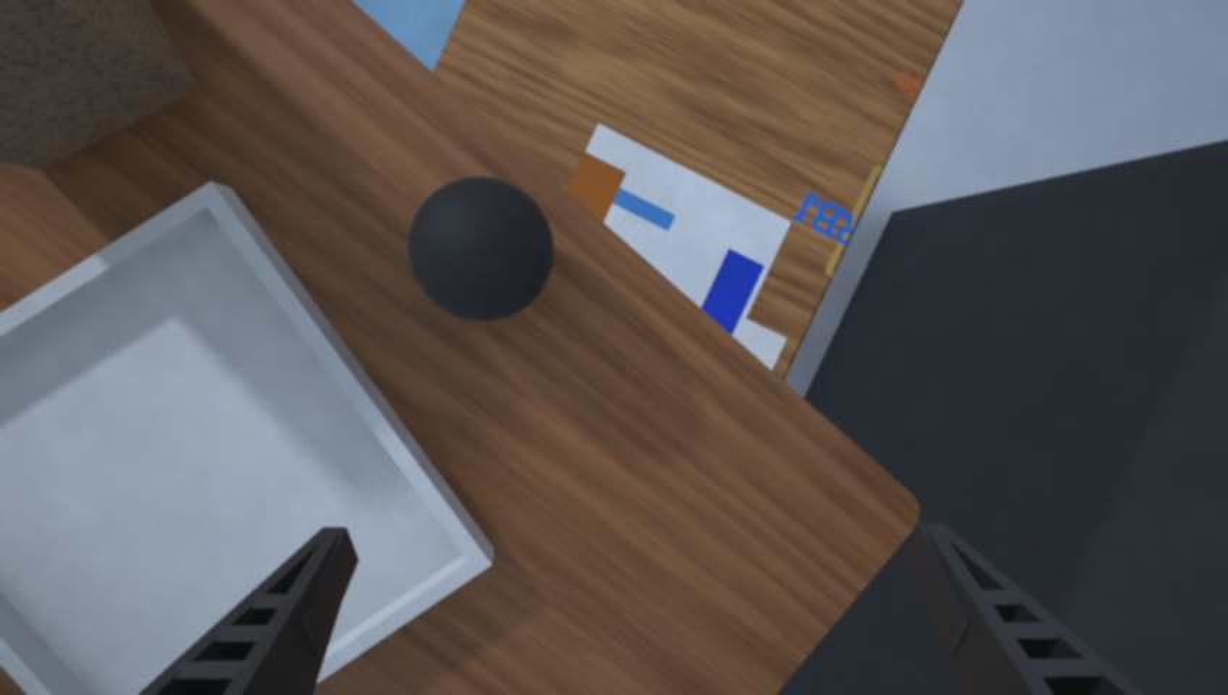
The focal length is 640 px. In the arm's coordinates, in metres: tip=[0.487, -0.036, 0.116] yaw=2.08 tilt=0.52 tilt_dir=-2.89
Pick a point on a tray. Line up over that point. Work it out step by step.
Tray: pixel (197, 458)
Going straight down, the gripper lands at: (579, 405)
Gap right in the image: about -0.134 m
Gap up in the image: about -0.013 m
Image right, in the arm's axes = (cos(yaw), sin(yaw)) = (cos(2.08), sin(2.08)) = (-0.487, 0.873)
Image up, in the arm's axes = (-sin(yaw), cos(yaw)) = (-0.873, -0.487)
Move = gap right * image right + gap up * image up = -0.134 * (-0.487, 0.873) + (-0.013) * (-0.873, -0.487) = (0.077, -0.111) m
Target = tip + move = (0.487, -0.036) + (0.077, -0.111) = (0.564, -0.147) m
Length of the move = sqrt(0.077^2 + (-0.111)^2) = 0.135 m
Lined up before moving (within 0.02 m)? 0.135 >= 0.02, so no
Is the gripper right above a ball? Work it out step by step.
Ball: pixel (481, 249)
Going straight down, the gripper lands at: (579, 405)
Gap right in the image: about -0.031 m
Gap up in the image: about 0.056 m
Image right, in the arm's axes = (cos(yaw), sin(yaw)) = (cos(2.08), sin(2.08)) = (-0.487, 0.873)
Image up, in the arm's axes = (-sin(yaw), cos(yaw)) = (-0.873, -0.487)
Move = gap right * image right + gap up * image up = -0.031 * (-0.487, 0.873) + 0.056 * (-0.873, -0.487) = (-0.034, -0.054) m
Target = tip + move = (0.487, -0.036) + (-0.034, -0.054) = (0.453, -0.090) m
Length of the move = sqrt((-0.034)^2 + (-0.054)^2) = 0.064 m
Lined up (within 0.02 m)? 0.064 >= 0.02, so no
